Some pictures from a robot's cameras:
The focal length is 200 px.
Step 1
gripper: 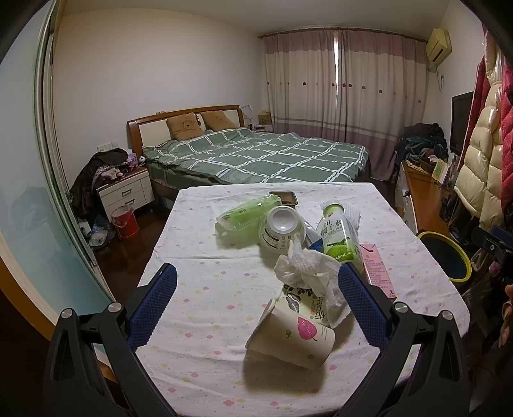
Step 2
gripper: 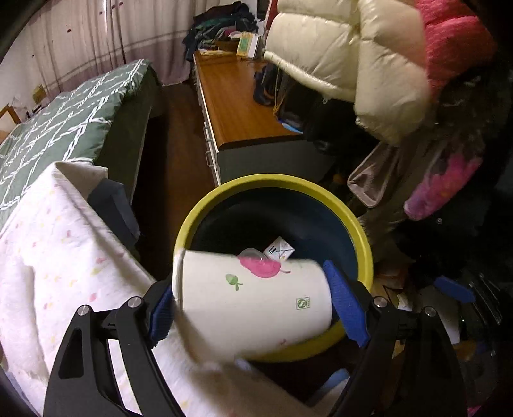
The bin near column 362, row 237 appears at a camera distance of 0.226 meters.
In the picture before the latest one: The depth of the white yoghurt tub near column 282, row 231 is 0.337 meters.
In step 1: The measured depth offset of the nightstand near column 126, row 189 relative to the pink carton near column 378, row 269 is 1.408 meters.
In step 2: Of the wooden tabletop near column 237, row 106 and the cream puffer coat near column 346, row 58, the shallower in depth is the cream puffer coat.
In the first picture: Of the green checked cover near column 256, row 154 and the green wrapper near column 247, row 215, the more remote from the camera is the green checked cover.
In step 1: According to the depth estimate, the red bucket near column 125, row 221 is 1.529 meters from the camera.
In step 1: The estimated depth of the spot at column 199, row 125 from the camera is 2.516 meters.
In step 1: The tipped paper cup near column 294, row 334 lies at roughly 0.167 meters from the camera.
